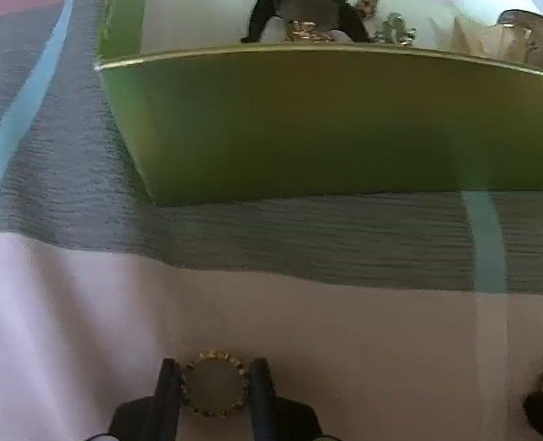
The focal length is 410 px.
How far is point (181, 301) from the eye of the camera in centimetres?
13.1

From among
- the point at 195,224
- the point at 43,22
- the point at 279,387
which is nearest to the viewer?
the point at 279,387

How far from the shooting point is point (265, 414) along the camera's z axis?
8.9 cm

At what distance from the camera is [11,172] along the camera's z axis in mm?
146

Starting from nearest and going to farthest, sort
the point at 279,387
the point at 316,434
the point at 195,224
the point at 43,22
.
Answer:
1. the point at 316,434
2. the point at 279,387
3. the point at 195,224
4. the point at 43,22

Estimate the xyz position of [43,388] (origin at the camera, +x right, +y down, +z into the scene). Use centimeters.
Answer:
(-7.6, 5.6, 11.3)

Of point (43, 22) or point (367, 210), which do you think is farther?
point (43, 22)

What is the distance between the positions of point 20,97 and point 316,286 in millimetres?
162

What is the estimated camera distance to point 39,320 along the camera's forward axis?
0.122m

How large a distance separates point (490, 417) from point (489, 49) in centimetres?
17.0

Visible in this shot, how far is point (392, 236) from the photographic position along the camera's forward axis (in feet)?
0.479

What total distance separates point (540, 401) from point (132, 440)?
0.456 ft

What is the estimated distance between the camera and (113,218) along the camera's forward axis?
140 millimetres

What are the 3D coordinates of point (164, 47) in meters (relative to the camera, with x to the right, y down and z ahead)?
(-0.048, -0.084, 0.178)

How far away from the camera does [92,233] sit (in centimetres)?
13.8

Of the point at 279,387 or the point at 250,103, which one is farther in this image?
the point at 279,387

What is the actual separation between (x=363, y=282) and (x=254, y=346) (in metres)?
0.044

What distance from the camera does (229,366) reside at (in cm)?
12.2

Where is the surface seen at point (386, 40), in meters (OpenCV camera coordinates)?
(0.058, -0.088, 0.180)

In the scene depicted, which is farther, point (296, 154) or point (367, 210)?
point (367, 210)

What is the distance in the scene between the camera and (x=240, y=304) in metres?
0.132

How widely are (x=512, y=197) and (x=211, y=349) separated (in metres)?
0.141

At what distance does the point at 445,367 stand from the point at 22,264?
158 mm
